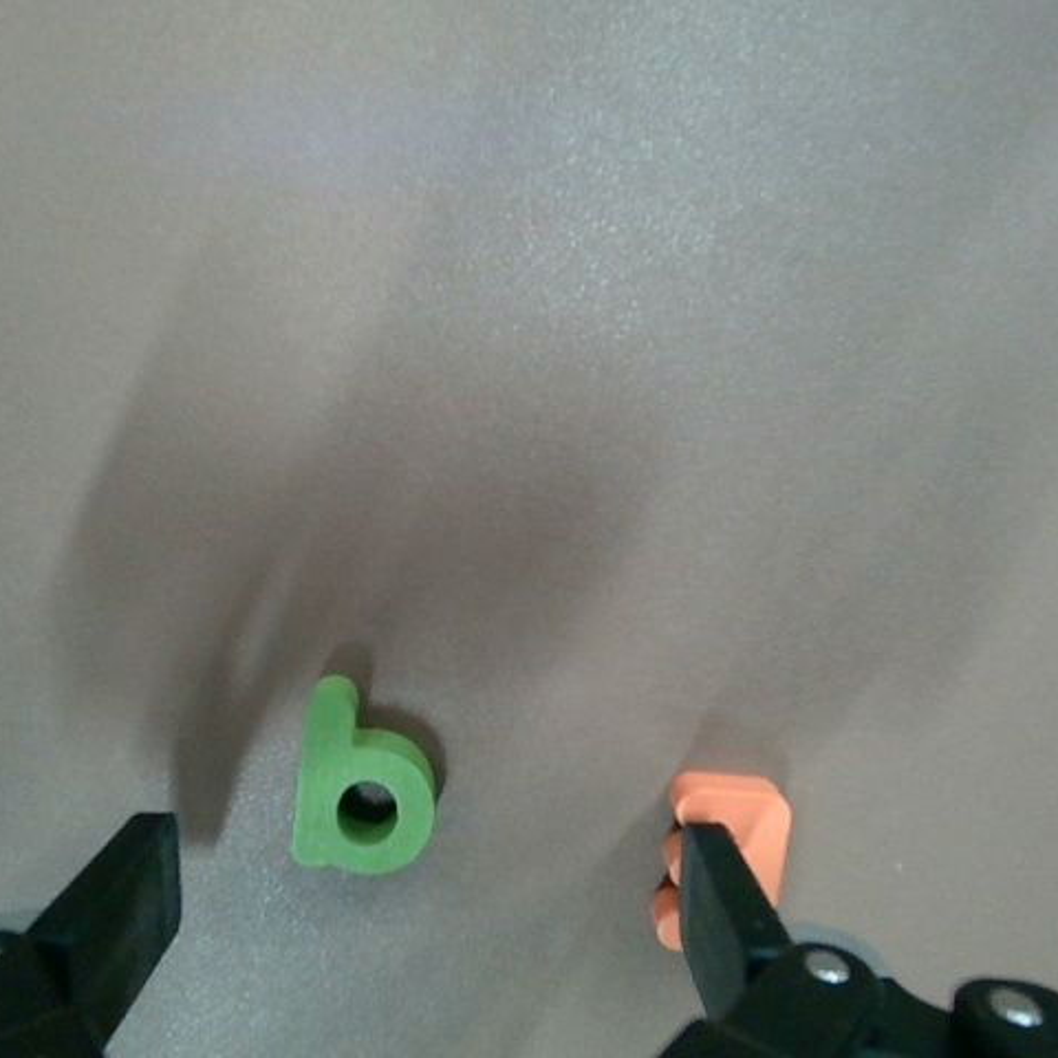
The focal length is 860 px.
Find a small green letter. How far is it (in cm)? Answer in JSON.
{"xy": [342, 754], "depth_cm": 14.6}
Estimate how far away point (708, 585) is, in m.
0.15
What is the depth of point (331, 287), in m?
0.14
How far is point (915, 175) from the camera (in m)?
0.14
